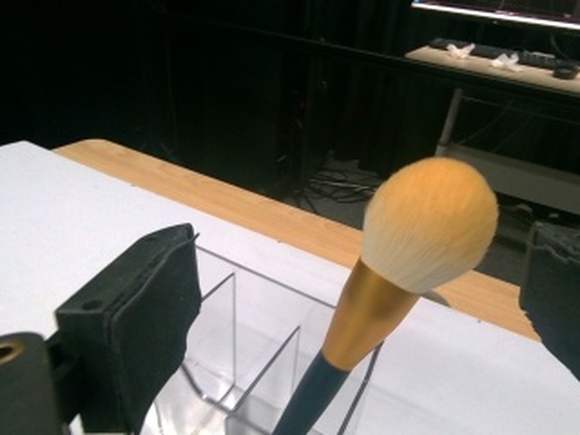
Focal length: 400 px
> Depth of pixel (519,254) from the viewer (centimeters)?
159.3 centimeters
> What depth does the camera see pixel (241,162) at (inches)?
65.2 inches
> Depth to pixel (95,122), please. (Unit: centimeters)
137.8 centimeters
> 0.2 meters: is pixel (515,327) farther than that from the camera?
Yes
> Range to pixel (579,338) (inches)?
2.9 inches
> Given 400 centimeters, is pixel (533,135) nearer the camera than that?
Yes
